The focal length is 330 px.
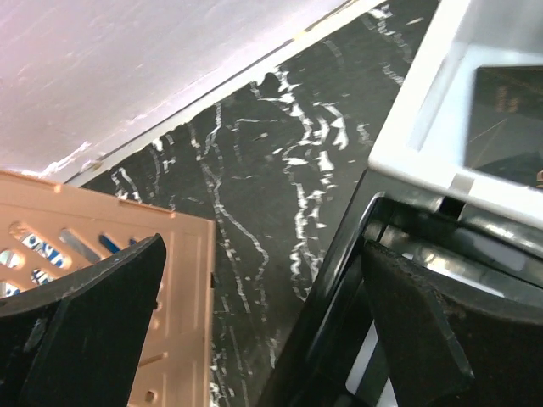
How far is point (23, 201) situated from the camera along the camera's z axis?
0.416 feet

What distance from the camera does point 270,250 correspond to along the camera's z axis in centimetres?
22.6

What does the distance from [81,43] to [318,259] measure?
0.684 feet

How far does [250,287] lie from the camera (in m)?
0.23

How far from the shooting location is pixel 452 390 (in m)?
0.08

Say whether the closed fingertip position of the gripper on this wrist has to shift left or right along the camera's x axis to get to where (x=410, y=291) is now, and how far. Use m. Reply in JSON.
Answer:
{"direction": "right", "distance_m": 0.045}

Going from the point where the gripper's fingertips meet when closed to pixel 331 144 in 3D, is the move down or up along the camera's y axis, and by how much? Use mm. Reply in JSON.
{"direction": "up", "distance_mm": 60}

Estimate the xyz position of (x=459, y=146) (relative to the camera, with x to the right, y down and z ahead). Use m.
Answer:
(0.113, -0.035, 0.193)

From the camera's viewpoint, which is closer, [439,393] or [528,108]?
[439,393]

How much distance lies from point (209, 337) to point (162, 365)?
4.8cm

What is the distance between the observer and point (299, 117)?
0.772 ft

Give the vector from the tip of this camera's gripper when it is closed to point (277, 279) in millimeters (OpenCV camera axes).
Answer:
(10, 30, 71)

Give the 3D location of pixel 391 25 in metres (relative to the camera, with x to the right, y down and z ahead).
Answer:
(0.085, -0.122, 0.222)

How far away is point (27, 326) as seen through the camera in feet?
0.21

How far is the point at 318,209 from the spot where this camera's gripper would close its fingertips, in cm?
8.0

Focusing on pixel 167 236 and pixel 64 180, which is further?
pixel 64 180

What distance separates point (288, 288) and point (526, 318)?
0.16m

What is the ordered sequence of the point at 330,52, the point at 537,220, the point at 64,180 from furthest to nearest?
the point at 64,180 → the point at 330,52 → the point at 537,220

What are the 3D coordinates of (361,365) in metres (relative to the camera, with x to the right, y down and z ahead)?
(0.055, 0.091, 0.189)

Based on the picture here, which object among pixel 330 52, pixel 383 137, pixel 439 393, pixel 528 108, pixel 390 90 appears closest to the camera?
pixel 439 393

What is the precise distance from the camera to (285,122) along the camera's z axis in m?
0.24

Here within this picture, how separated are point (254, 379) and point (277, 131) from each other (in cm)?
16.9

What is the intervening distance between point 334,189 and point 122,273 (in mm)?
146

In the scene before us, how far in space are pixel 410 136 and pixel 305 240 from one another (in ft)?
0.33

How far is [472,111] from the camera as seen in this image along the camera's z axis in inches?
7.61

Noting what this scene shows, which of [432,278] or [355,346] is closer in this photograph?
[432,278]

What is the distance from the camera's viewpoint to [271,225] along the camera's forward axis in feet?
0.75
